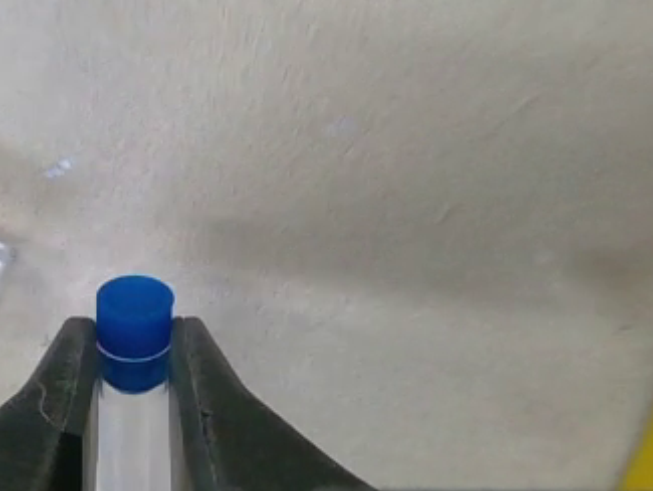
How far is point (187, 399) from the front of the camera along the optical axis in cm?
10.4

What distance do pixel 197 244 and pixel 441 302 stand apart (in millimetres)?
50

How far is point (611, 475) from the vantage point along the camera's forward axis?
0.201 metres

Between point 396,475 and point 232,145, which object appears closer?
point 232,145

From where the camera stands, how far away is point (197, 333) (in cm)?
13.2

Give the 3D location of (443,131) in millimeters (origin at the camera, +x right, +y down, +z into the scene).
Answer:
(20, -21, 170)

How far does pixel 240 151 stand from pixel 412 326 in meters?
0.051

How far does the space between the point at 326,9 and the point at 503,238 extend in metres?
0.056

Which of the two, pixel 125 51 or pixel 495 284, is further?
pixel 495 284

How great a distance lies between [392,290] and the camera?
0.596 ft

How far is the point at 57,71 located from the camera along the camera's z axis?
16.0cm

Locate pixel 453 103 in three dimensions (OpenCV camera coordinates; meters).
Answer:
(0.022, -0.026, 0.168)

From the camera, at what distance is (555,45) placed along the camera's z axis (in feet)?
0.543

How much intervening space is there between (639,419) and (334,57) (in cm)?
9.9

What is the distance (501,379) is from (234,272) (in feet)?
0.195

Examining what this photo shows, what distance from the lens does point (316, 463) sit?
0.289ft

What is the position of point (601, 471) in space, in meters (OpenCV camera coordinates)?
(0.057, 0.048, 0.201)

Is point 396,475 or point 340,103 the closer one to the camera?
point 340,103

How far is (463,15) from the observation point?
162 mm

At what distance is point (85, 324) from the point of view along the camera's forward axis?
0.135 metres

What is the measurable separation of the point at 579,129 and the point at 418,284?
0.041 metres
